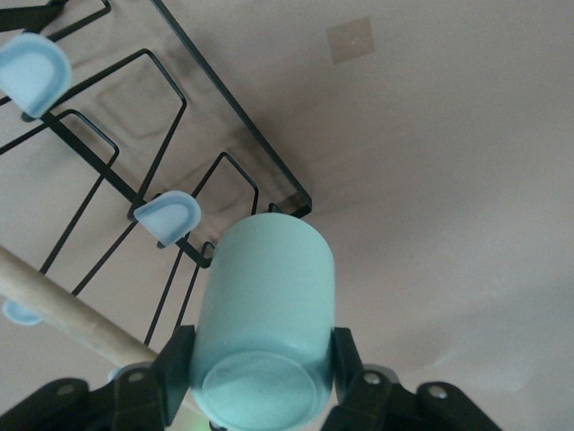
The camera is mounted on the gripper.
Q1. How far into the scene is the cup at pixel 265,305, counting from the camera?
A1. Roughly 133 millimeters.

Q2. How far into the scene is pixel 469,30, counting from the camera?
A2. Roughly 235 millimeters.

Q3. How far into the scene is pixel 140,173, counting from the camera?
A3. Roughly 299 millimeters.

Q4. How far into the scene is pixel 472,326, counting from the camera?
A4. Roughly 410 millimeters.

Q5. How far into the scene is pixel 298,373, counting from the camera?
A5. Roughly 124 millimeters.

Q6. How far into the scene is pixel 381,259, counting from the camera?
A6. Roughly 353 millimeters.

